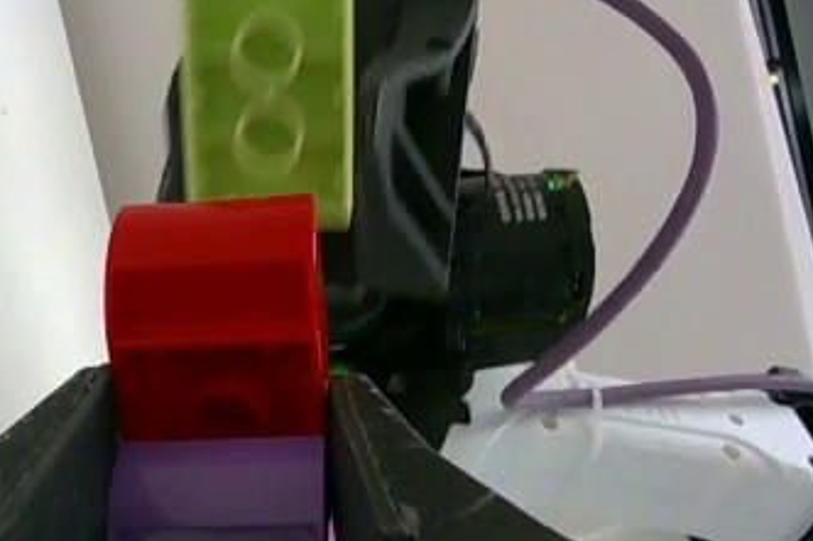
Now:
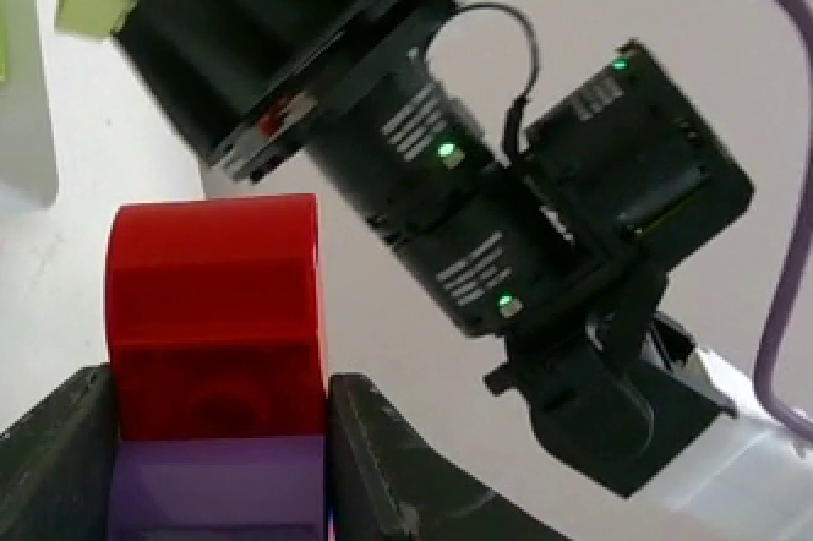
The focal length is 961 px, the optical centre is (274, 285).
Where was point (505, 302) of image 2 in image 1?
moved
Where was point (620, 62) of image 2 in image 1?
moved
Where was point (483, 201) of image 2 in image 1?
moved
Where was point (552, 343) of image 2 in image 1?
moved
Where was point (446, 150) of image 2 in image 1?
moved
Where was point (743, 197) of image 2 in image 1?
moved
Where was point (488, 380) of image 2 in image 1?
moved
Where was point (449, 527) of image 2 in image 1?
on the gripper
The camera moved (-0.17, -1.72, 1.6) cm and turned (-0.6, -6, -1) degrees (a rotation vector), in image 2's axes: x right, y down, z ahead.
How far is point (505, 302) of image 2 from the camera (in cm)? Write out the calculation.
Match in image 1: it moved, so can't triangulate
Depth ≈ 36.3 cm
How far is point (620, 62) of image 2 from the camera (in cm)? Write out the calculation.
Match in image 1: it moved, so can't triangulate
Depth ≈ 33.7 cm
